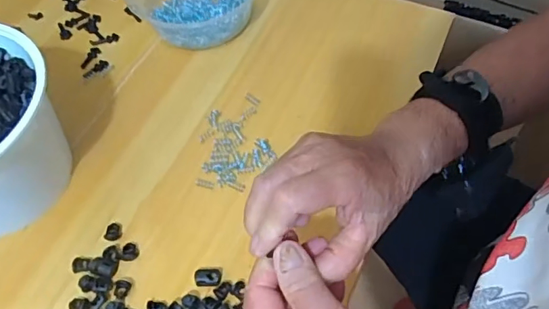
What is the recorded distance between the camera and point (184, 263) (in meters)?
0.425

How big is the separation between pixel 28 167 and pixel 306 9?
1.117 ft

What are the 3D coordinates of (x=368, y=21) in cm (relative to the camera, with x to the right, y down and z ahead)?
(10.9, -15.4, 56.8)

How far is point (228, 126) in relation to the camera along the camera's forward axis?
49.4 cm

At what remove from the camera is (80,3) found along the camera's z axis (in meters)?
0.613

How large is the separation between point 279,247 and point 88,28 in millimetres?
418

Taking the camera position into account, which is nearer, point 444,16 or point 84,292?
point 84,292

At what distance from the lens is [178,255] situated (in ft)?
1.408

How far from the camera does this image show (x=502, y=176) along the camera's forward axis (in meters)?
0.380

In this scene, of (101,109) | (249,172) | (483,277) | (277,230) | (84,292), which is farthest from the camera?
(101,109)

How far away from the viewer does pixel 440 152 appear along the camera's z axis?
1.114 feet

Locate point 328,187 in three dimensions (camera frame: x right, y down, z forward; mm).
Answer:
(31, 19, 284)

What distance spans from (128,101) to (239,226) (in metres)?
0.191

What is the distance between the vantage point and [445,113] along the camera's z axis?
0.346 m

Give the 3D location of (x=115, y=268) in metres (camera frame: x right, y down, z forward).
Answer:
(-0.129, 0.092, 0.420)

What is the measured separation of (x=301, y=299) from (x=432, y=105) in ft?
0.558

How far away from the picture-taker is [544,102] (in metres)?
0.369

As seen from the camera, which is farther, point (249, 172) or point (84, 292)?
point (249, 172)

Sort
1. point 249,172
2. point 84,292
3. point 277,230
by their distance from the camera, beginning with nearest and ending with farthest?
point 277,230 < point 84,292 < point 249,172

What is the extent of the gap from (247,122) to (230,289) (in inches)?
6.62

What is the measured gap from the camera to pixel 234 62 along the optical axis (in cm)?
53.8

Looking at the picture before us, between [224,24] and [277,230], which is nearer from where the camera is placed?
[277,230]

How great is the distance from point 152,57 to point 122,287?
0.836ft
